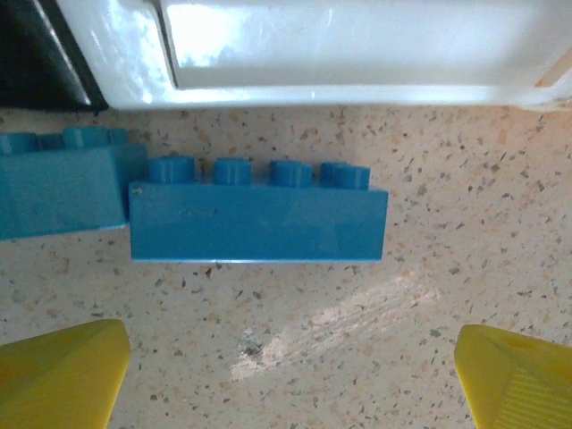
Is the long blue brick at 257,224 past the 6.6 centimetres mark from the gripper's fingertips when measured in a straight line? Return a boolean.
False
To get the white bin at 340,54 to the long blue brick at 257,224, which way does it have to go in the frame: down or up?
Down.
